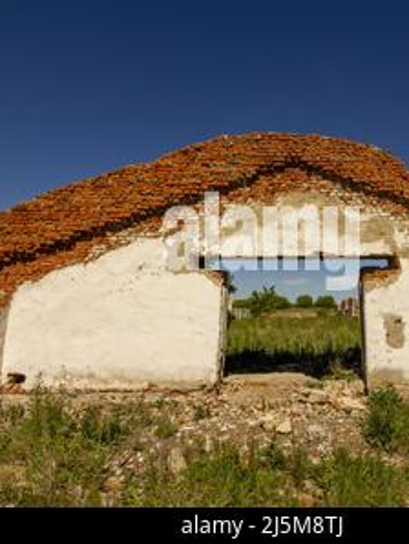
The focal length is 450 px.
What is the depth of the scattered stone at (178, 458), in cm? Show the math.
Edge pixels: (177, 447), (177, 473)
Actual size ≈ 28.8 cm
Apparent size = 473 - 447 = 26 px
Distance from the camera = focal length · actual size / apparent size = 450 · 28.8 / 26 = 498.5 cm
